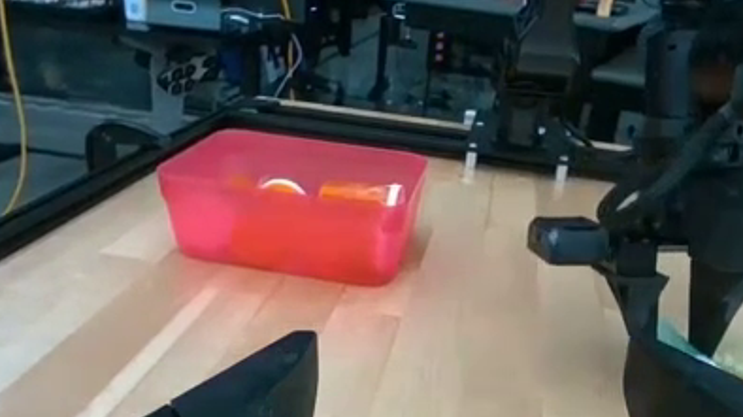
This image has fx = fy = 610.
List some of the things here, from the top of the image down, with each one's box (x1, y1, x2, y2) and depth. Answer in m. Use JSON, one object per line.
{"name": "red plastic bin", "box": [158, 130, 428, 285], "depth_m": 0.416}
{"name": "orange object", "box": [319, 183, 404, 208], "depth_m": 0.499}

